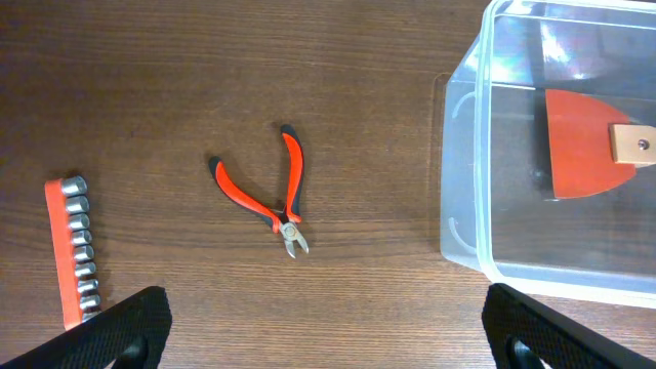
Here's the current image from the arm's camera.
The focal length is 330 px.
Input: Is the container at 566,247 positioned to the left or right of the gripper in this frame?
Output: Right.
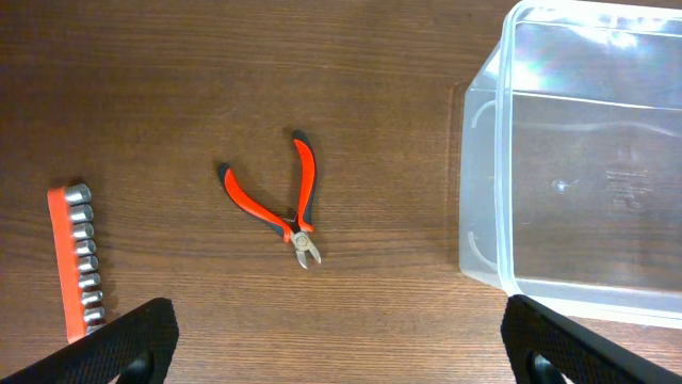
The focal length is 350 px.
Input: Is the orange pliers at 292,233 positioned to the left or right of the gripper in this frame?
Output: Left.
